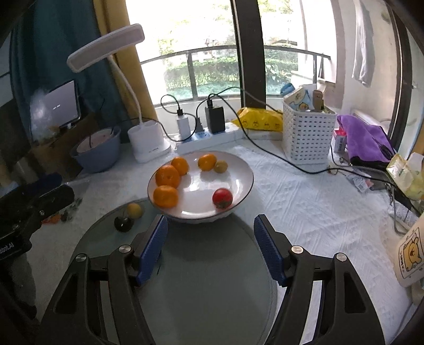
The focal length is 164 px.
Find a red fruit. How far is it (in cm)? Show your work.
Location: (222, 198)
Endpoints: (212, 198), (233, 198)
Span in pixels = 233 - 212 = 21 px
Actual span ≈ 3.0 cm
Distance from the camera = focal length × actual span / span in pixels = 164 × 3.0 / 21 = 23.4 cm
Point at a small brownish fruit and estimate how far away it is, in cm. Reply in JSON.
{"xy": [220, 167], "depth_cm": 30.3}
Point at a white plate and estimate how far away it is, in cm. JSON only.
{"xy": [239, 172], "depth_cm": 29.0}
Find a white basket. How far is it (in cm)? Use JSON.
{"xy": [308, 135], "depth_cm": 26.3}
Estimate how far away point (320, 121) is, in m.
0.240
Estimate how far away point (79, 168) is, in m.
0.392
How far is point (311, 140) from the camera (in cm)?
26.8
